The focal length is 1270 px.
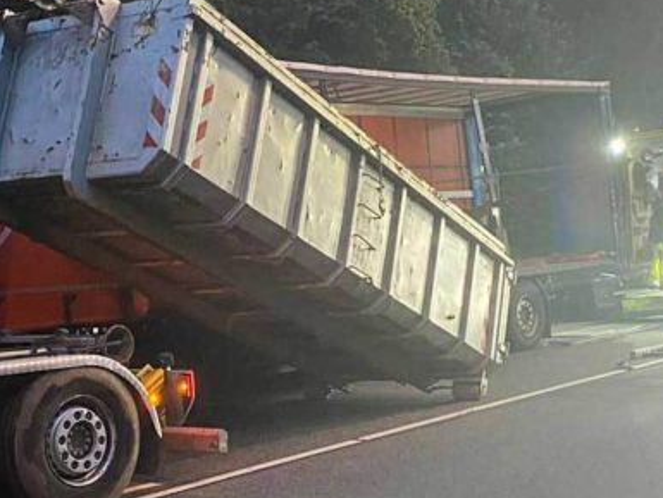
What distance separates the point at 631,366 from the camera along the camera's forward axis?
13.5 m

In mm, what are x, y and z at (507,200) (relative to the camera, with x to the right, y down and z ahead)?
(2469, -679, 17849)

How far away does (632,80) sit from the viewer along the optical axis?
34.9 metres

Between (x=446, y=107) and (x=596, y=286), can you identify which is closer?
(x=446, y=107)

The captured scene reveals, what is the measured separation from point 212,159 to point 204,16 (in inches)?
34.0

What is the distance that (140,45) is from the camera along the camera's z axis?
7639mm

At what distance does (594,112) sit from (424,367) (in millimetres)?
7387

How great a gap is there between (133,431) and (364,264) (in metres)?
2.32

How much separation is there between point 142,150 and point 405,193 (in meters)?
2.93

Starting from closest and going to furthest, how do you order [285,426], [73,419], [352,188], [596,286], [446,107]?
[73,419] < [352,188] < [285,426] < [446,107] < [596,286]

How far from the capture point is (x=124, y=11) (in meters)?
7.88

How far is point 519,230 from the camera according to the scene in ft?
59.1

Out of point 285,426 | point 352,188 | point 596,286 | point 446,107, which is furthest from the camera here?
point 596,286

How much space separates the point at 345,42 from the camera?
19.9m

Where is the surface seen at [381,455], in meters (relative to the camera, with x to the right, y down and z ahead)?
(0.36, 1.49, 9.16)

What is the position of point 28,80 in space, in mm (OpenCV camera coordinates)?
(-1950, -1086, 8161)

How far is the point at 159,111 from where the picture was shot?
745cm

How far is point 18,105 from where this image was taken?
26.9ft

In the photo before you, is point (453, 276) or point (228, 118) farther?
point (453, 276)

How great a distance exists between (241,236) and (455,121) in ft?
24.2

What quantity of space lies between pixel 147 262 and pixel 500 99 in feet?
27.2

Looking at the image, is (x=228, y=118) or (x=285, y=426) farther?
(x=285, y=426)

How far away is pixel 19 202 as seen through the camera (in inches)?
331
